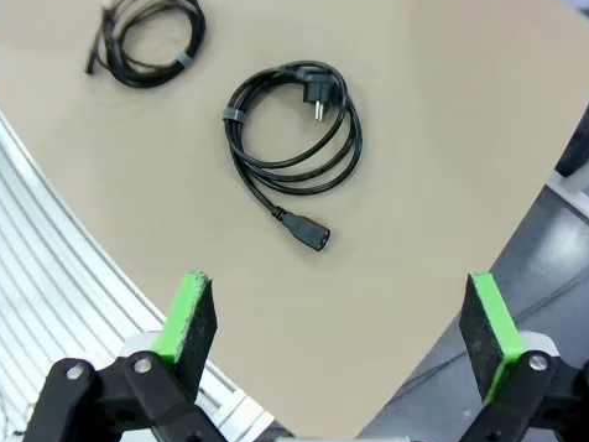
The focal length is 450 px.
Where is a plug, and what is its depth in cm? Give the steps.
Pixel: (321, 89)
Endpoints: (322, 72), (322, 120)
Apparent size = 120 − 72 = 48 px
True size ≈ 5.0 cm
Distance from the camera = focal length × true size ÷ apparent size = 450 × 5.0 ÷ 48 = 46.9 cm
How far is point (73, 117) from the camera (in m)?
0.491
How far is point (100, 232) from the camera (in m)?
0.440
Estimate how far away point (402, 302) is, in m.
0.402
